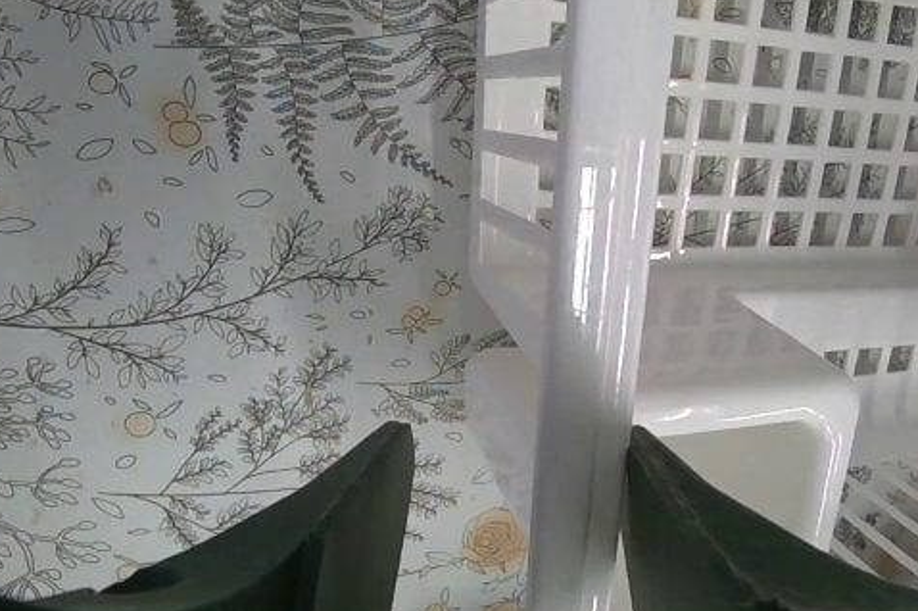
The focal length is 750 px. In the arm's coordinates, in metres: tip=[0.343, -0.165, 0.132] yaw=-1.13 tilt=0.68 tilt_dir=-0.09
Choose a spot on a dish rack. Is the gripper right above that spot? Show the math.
Dish rack: pixel (803, 202)
Going straight down, the gripper lands at: (509, 434)
Offset right in the picture ≈ 0.165 m
Offset up in the picture ≈ 0.028 m
Picture right, in the arm's axes = (cos(yaw), sin(yaw)) = (cos(-1.13), sin(-1.13)) = (0.427, -0.904)
Picture up, in the arm's axes = (-sin(yaw), cos(yaw)) = (0.904, 0.427)
Move = offset right * picture right + offset up * picture up = 0.165 * (0.427, -0.904) + 0.028 * (0.904, 0.427) = (0.096, -0.137) m
New position = tip + move = (0.343, -0.165) + (0.096, -0.137) = (0.439, -0.302) m
Distance to move = sqrt(0.096^2 + (-0.137)^2) = 0.167 m
Lined up (within 0.02 m)? 0.167 >= 0.02, so no
